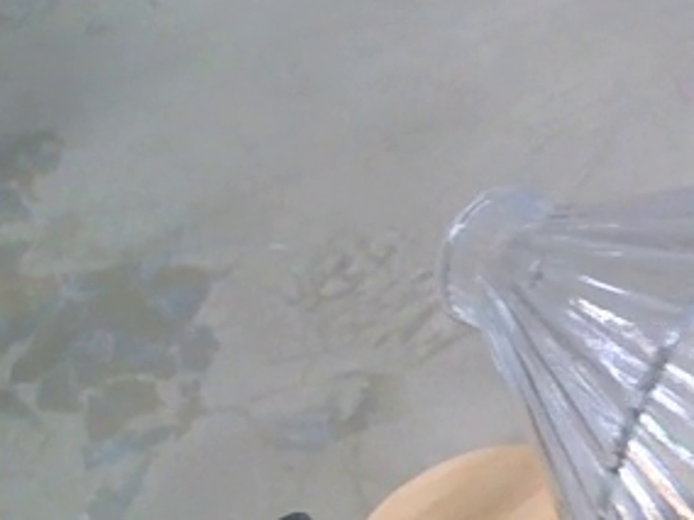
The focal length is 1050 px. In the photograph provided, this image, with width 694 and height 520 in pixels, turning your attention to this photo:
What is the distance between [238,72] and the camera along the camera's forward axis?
1.664 feet

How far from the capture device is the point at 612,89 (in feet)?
1.737

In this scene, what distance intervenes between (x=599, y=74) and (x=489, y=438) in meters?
0.205

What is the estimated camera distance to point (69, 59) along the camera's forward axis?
0.500 meters

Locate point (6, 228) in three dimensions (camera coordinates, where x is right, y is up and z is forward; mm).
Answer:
(-129, 11, 464)

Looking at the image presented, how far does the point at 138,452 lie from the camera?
16.89 inches

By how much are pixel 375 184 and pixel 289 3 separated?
100mm

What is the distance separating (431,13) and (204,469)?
0.248 metres

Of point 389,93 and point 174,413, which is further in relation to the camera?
point 389,93

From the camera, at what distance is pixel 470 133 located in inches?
20.03

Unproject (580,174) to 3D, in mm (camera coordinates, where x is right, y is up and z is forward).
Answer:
(113, 42, 506)

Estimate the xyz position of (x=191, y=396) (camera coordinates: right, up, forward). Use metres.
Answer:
(-0.058, -0.055, 0.440)

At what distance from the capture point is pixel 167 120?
0.492 m

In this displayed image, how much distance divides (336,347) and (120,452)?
0.301ft

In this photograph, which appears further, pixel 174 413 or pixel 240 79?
pixel 240 79

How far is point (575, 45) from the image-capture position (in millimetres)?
538

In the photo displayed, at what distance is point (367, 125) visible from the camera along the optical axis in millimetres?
504

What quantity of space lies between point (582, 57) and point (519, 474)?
0.302 metres

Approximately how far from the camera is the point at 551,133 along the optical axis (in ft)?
1.684

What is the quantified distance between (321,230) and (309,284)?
0.086 ft
